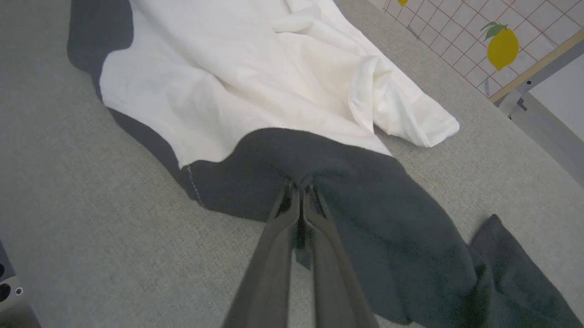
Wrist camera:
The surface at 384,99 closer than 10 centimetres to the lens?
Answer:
no
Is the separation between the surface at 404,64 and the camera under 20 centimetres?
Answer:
no
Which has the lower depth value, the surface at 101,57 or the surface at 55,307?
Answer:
the surface at 55,307
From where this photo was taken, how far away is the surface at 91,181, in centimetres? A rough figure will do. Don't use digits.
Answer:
seventeen centimetres
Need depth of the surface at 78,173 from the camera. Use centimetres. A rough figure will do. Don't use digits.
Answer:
seventeen centimetres
